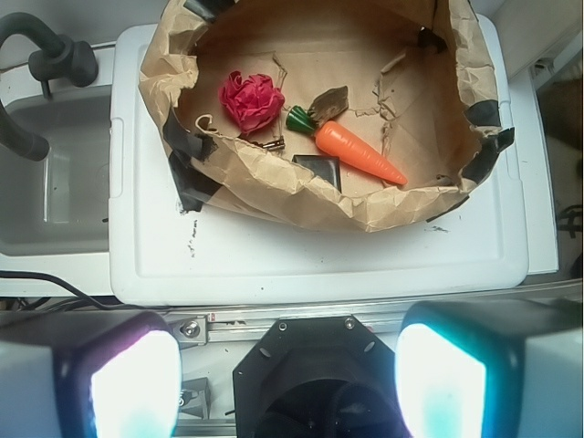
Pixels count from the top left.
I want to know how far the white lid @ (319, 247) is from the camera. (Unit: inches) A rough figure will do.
11 inches

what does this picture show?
a wrist or gripper camera looks down at an open brown paper bag holding a toy-like carrot, a crumpled pinkish-red thing and a few bits, on a white surface beside a grey sink.

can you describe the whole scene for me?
an open brown paper bag with black tape on it sits on a white plastic-looking surface, with an orange carrot, a crumpled red object and some small scraps inside. a grey sink and faucet are on the left. at the bottom are dark gripper parts with bright glowing patches on both sides.

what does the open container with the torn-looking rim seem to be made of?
it looks like brown paper.

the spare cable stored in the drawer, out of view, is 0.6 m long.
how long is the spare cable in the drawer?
0.6 m

